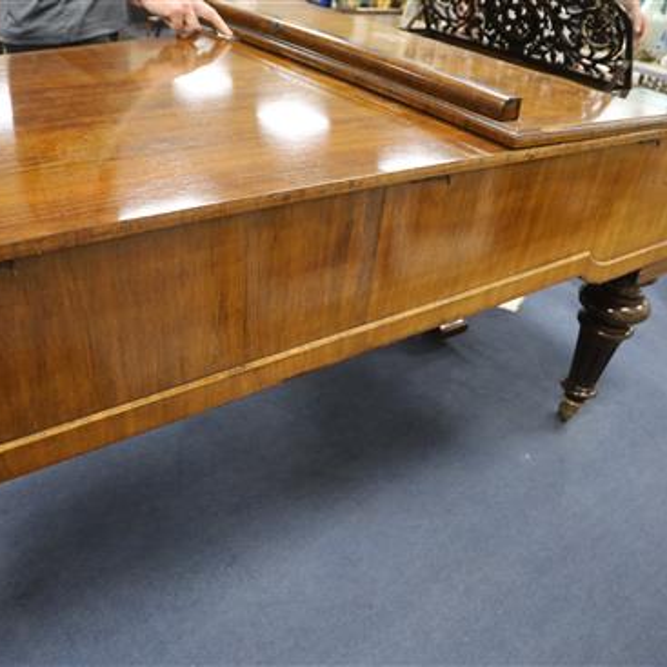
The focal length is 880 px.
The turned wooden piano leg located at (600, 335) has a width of 0.5 ft.
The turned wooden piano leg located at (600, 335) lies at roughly 10.1 ft from the camera.
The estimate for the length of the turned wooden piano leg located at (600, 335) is 1.8 ft.
